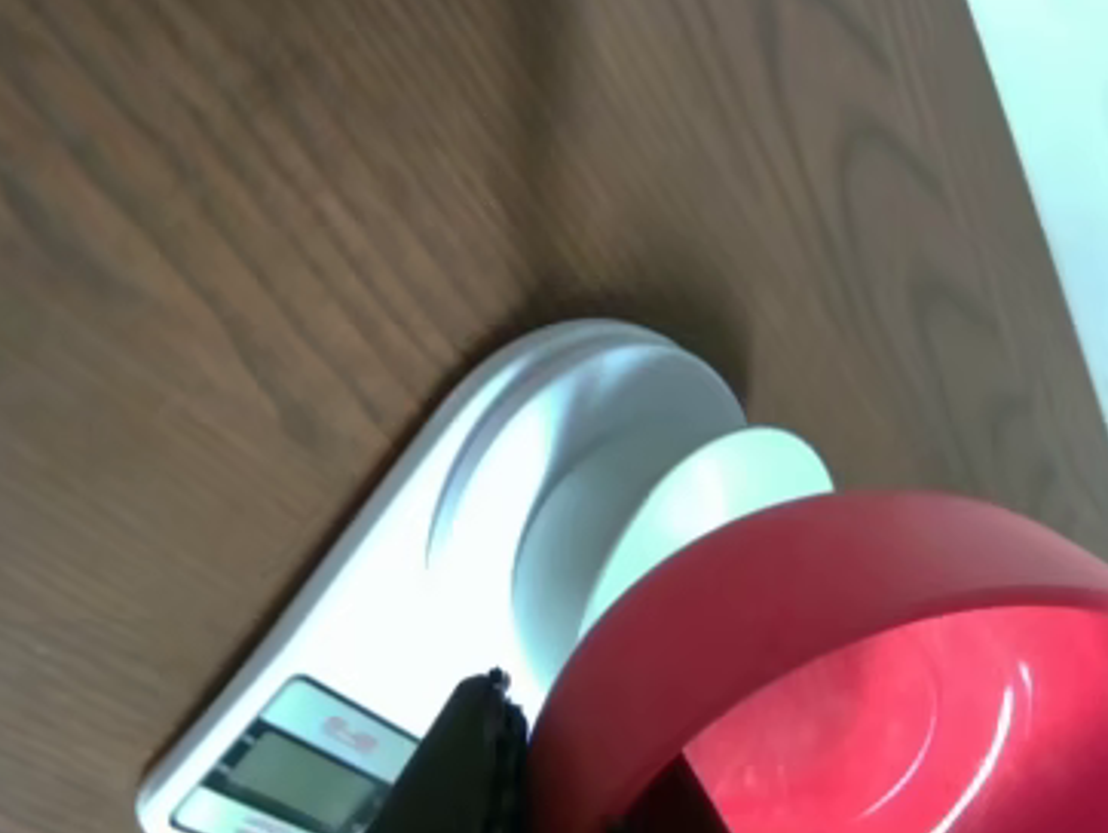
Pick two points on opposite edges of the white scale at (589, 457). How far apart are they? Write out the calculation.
Real size ≈ 22.3 cm
Edges: (145, 826), (718, 376)
Size in pixels = √((718 - 145)² + (826 - 376)²) = 729 px
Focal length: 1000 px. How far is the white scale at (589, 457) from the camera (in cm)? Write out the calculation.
Distance from the camera = focal length · real size / size in pixels = 1000 · 22.3 / 729 = 30.6 cm
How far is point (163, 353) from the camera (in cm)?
26.1
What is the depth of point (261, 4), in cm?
25.7
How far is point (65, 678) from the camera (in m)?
0.265
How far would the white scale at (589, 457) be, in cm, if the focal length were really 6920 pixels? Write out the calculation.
Distance from the camera = focal length · real size / size in pixels = 6920 · 22.3 / 729 = 211.7 cm
